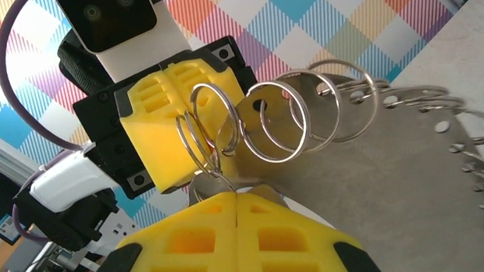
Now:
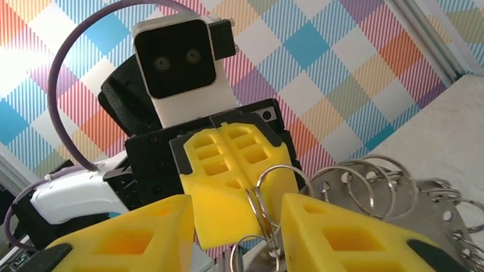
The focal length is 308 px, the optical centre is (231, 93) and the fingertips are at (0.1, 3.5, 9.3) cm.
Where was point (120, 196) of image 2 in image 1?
[103, 168]
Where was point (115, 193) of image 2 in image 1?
[97, 167]
